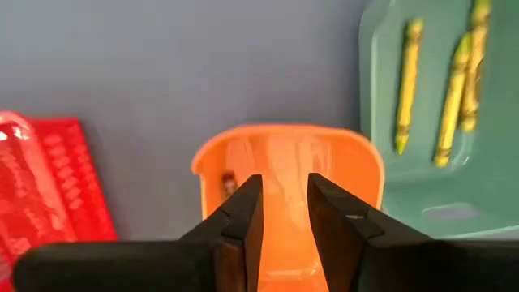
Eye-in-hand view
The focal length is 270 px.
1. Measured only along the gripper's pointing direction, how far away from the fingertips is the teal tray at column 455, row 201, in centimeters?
That'd be 5.8 cm.
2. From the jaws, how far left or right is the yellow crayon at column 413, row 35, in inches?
3.4 in right.
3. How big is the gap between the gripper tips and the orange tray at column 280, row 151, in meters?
The orange tray at column 280, row 151 is 0.085 m away.
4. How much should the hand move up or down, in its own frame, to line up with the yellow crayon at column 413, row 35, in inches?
It's 2.5 in up in the gripper's frame.
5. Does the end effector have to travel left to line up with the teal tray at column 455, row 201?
no
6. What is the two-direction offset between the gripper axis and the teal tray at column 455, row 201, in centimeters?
Go 12.3 cm right and 4.1 cm down.
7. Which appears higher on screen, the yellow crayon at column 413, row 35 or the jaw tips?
The yellow crayon at column 413, row 35 is higher in the photo.
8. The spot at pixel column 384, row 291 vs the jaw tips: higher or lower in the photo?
In the photo, the spot at pixel column 384, row 291 appears lower than the jaw tips.
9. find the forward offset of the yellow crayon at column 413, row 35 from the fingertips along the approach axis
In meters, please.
Estimated 0.082 m.
